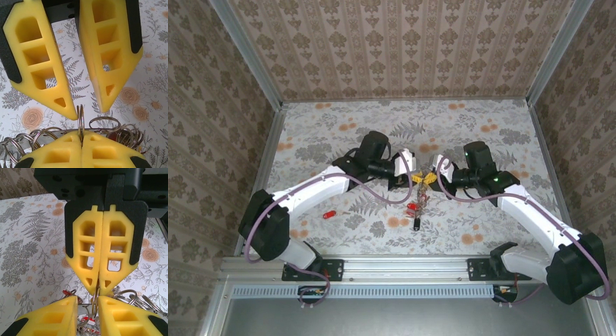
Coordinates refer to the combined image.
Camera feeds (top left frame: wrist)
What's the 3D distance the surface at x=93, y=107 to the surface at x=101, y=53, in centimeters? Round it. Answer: Roughly 23 centimeters in a straight line.
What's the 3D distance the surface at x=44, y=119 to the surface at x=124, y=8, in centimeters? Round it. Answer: Roughly 25 centimeters in a straight line.
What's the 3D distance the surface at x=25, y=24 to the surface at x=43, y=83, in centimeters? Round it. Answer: Roughly 3 centimeters in a straight line.
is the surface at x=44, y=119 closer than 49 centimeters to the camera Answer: yep
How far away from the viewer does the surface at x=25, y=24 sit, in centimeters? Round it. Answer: Roughly 8 centimeters from the viewpoint.
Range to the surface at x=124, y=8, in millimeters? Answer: Looks like 75 millimeters.
